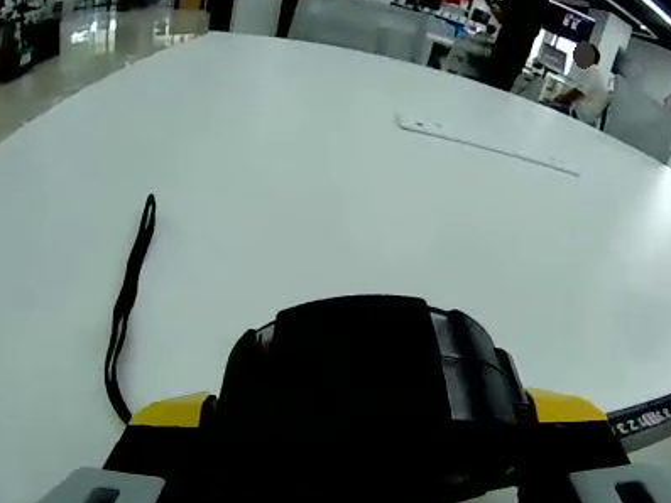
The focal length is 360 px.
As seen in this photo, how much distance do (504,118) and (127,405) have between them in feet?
1.992

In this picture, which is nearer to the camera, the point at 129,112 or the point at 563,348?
the point at 563,348

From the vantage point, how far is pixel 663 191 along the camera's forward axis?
0.437 m

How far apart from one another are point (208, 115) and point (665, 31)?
6.821 meters

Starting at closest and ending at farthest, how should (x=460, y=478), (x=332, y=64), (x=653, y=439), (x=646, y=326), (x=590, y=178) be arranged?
1. (x=460, y=478)
2. (x=653, y=439)
3. (x=646, y=326)
4. (x=590, y=178)
5. (x=332, y=64)

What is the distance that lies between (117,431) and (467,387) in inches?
5.40

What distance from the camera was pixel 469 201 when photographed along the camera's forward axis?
28.5 cm

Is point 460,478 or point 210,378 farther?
point 210,378

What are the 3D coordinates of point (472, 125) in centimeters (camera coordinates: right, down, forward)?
(18.8, -17.5, 45.0)

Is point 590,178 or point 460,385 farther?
point 590,178

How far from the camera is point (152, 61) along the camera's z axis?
51.7 centimetres

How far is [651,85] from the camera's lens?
12.002ft

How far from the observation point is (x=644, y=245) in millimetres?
277

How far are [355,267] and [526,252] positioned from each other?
0.440ft

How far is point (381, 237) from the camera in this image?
0.232 meters

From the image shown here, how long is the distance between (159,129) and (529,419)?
367 mm

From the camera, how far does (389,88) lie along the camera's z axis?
0.527m

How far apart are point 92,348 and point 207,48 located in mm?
689

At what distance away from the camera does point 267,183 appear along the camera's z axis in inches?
10.38

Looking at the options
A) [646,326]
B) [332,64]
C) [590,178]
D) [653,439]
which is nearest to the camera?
[653,439]

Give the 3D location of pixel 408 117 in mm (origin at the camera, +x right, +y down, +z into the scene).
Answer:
(89, -170, 423)

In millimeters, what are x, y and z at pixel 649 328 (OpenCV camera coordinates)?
(231, 65, 187)

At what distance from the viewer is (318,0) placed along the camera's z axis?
3.521 ft
